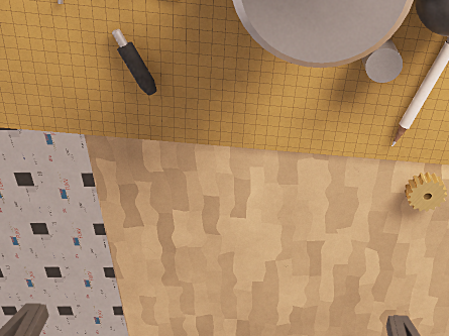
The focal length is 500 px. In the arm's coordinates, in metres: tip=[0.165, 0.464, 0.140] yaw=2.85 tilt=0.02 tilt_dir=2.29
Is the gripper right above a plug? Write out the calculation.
Plug: at (134, 63)
Where the gripper would land: (253, 15)
Gap right in the image: about -0.073 m
Gap up in the image: about -0.032 m
Image right, in the arm's axes = (cos(yaw), sin(yaw)) = (cos(2.85), sin(2.85)) = (-0.958, 0.287)
Image up, in the arm's axes = (-sin(yaw), cos(yaw)) = (-0.287, -0.958)
Move = gap right * image right + gap up * image up = -0.073 * (-0.958, 0.287) + (-0.032) * (-0.287, -0.958) = (0.079, 0.010) m
Goal = tip + move = (0.165, 0.464) + (0.079, 0.010) = (0.244, 0.474) m
Distance to move = sqrt(0.079^2 + 0.010^2) = 0.080 m
Lined up (within 0.02 m)? 0.080 >= 0.02, so no
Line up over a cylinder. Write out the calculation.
Cylinder: at (383, 62)
Where the gripper would land: (253, 15)
Gap right in the image: about 0.081 m
Gap up in the image: about -0.020 m
Image right, in the arm's axes = (cos(yaw), sin(yaw)) = (cos(2.85), sin(2.85)) = (-0.958, 0.287)
Image up, in the arm's axes = (-sin(yaw), cos(yaw)) = (-0.287, -0.958)
Move = gap right * image right + gap up * image up = 0.081 * (-0.958, 0.287) + (-0.020) * (-0.287, -0.958) = (-0.072, 0.042) m
Goal = tip + move = (0.165, 0.464) + (-0.072, 0.042) = (0.093, 0.506) m
Distance to move = sqrt((-0.072)^2 + 0.042^2) = 0.083 m
Lined up to begin with (within 0.02 m)? 0.083 >= 0.02, so no
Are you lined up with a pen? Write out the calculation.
Pen: at (427, 85)
Where the gripper would land: (253, 15)
Gap right in the image: about 0.116 m
Gap up in the image: about -0.040 m
Image right, in the arm's axes = (cos(yaw), sin(yaw)) = (cos(2.85), sin(2.85)) = (-0.958, 0.287)
Image up, in the arm's axes = (-sin(yaw), cos(yaw)) = (-0.287, -0.958)
Move = gap right * image right + gap up * image up = 0.116 * (-0.958, 0.287) + (-0.040) * (-0.287, -0.958) = (-0.100, 0.072) m
Goal = tip + move = (0.165, 0.464) + (-0.100, 0.072) = (0.065, 0.536) m
Distance to move = sqrt((-0.100)^2 + 0.072^2) = 0.123 m
Lined up (within 0.02 m)? 0.123 >= 0.02, so no
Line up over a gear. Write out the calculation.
Gear: at (426, 192)
Where the gripper would land: (253, 15)
Gap right in the image: about 0.132 m
Gap up in the image: about -0.127 m
Image right, in the arm's axes = (cos(yaw), sin(yaw)) = (cos(2.85), sin(2.85)) = (-0.958, 0.287)
Image up, in the arm's axes = (-sin(yaw), cos(yaw)) = (-0.287, -0.958)
Move = gap right * image right + gap up * image up = 0.132 * (-0.958, 0.287) + (-0.127) * (-0.287, -0.958) = (-0.090, 0.160) m
Goal = tip + move = (0.165, 0.464) + (-0.090, 0.160) = (0.075, 0.624) m
Distance to move = sqrt((-0.090)^2 + 0.160^2) = 0.184 m
Lined up to begin with (within 0.02 m)? 0.184 >= 0.02, so no
